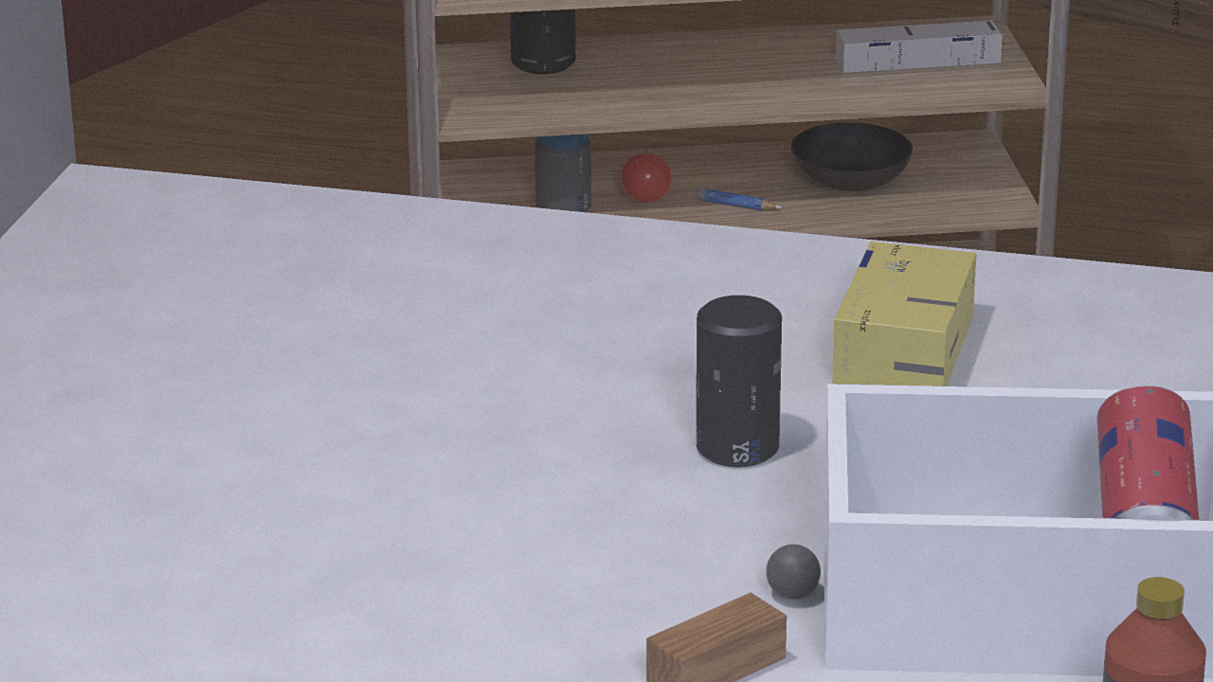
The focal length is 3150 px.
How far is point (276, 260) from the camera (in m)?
2.803
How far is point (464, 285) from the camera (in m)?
2.755
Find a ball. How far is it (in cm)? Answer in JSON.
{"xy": [793, 571], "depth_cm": 227.2}
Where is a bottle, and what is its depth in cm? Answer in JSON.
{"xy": [1155, 639], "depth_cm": 202.3}
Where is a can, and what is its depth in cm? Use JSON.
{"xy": [1147, 456], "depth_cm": 218.6}
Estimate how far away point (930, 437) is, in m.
2.336
